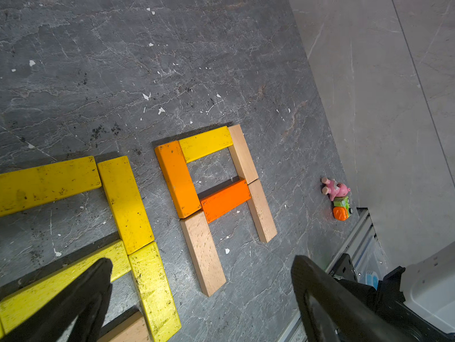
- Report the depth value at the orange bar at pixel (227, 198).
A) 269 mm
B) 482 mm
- A
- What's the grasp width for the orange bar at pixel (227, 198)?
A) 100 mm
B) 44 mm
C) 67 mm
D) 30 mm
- D
